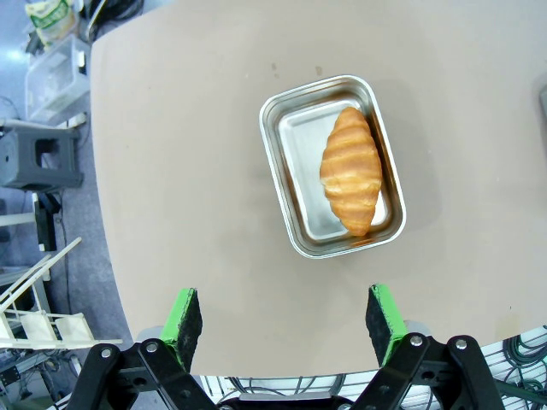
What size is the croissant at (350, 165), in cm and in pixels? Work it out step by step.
Actual span ≈ 14.6 cm
Opposite edges: (350, 108), (350, 233)
Span in pixels = 233 - 108 = 125 px
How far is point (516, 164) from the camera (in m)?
0.31
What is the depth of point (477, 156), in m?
0.33
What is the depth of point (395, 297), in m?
0.36
